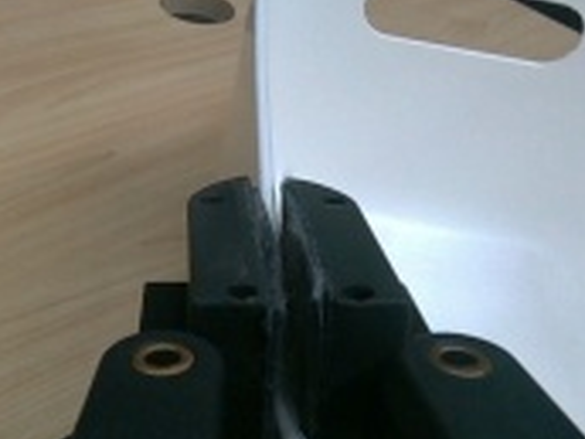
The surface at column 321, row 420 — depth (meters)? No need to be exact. 0.08m or so.
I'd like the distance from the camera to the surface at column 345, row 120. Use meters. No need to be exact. I'd estimate 0.30m.
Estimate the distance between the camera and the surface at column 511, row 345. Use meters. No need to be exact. It's 0.29m away.
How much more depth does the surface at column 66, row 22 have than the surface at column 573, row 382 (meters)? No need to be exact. 0.15m.
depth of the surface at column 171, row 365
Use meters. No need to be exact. 0.07m, roughly.
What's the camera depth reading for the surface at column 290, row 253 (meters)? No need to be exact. I'd estimate 0.09m.
